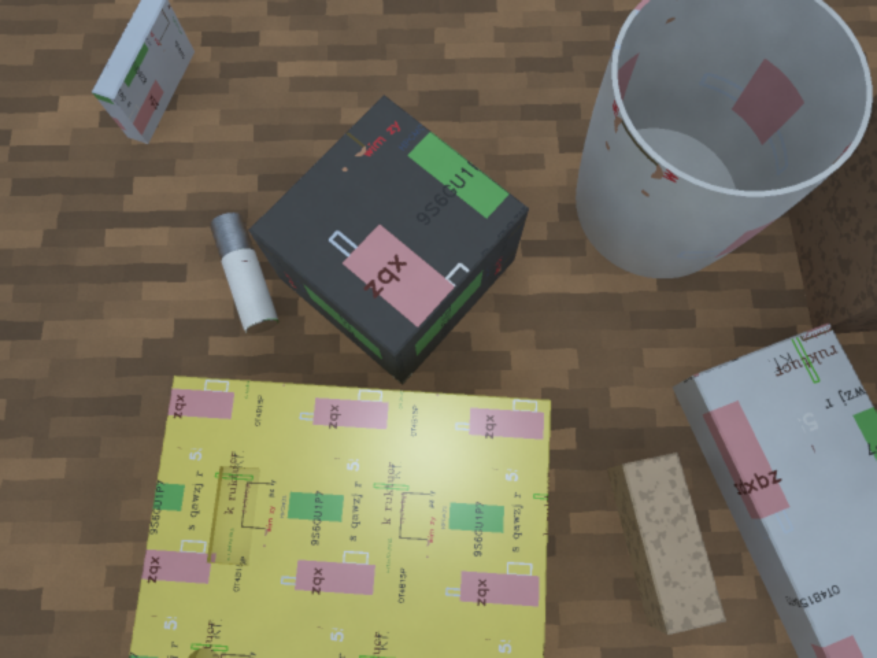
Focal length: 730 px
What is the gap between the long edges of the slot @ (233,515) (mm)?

14

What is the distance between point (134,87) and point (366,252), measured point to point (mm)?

134

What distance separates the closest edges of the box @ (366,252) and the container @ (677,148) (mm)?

29

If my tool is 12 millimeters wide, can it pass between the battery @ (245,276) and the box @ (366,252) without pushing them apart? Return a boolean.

False

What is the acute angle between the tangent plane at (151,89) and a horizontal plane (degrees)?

90

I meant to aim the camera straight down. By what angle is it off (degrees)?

15

